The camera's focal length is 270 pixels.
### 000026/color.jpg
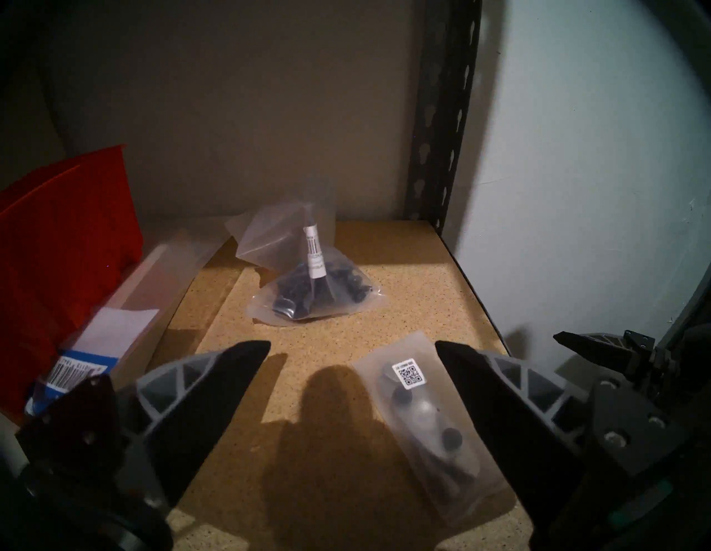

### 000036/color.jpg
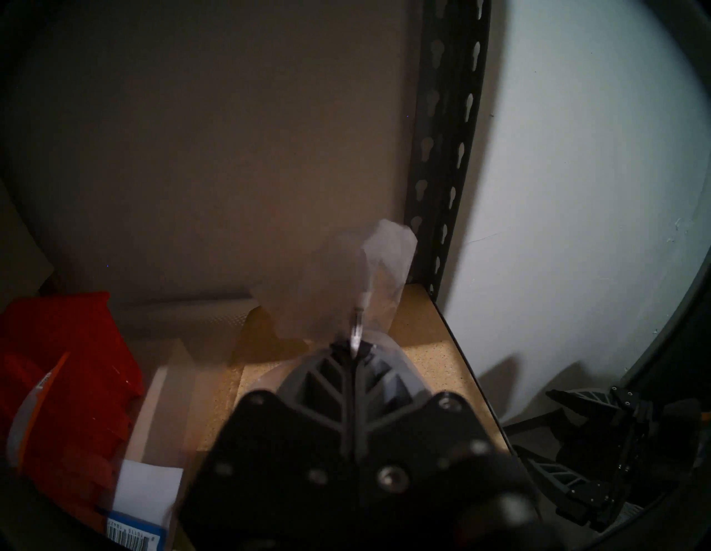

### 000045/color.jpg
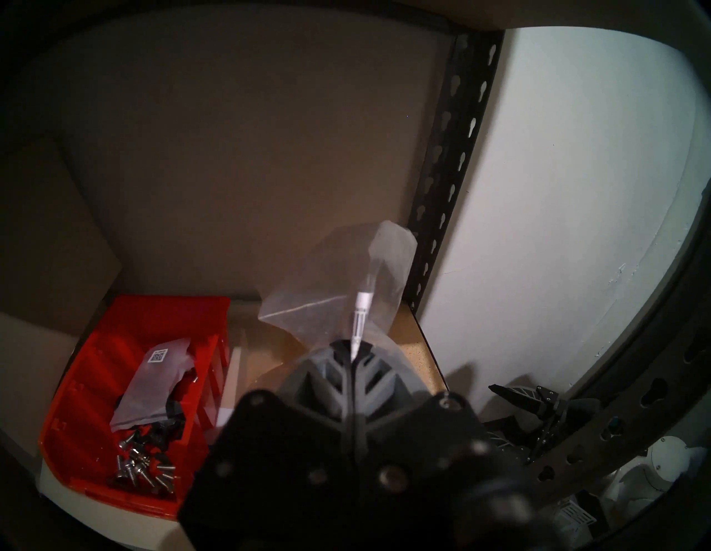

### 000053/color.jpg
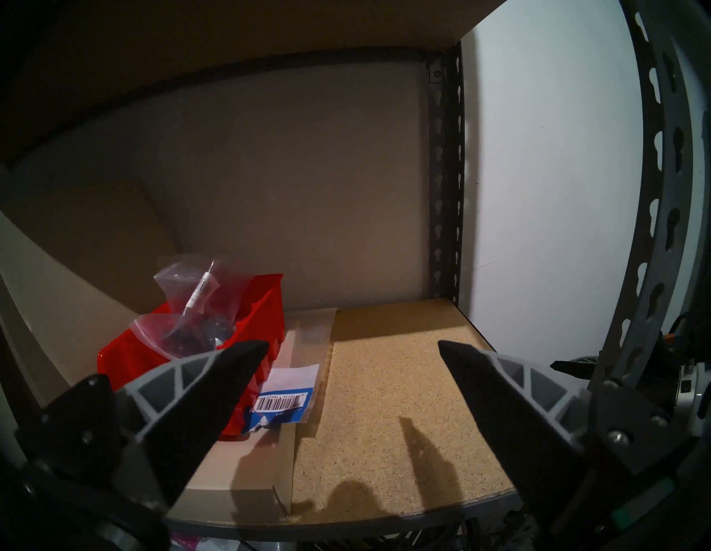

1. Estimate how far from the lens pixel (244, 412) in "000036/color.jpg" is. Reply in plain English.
The estimated depth of pixel (244, 412) in "000036/color.jpg" from the camera is 7.1 cm.
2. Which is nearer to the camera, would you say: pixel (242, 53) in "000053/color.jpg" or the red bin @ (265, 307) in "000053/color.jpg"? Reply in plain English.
Between pixel (242, 53) in "000053/color.jpg" and the red bin @ (265, 307) in "000053/color.jpg", the lens is nearest to the red bin @ (265, 307) in "000053/color.jpg".
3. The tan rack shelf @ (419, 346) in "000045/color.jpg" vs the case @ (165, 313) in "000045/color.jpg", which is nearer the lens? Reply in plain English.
Comparing how far the tan rack shelf @ (419, 346) in "000045/color.jpg" and the case @ (165, 313) in "000045/color.jpg" are from the camera, the nearer is the case.
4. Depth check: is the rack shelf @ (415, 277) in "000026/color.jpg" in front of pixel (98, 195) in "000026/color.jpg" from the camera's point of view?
No.
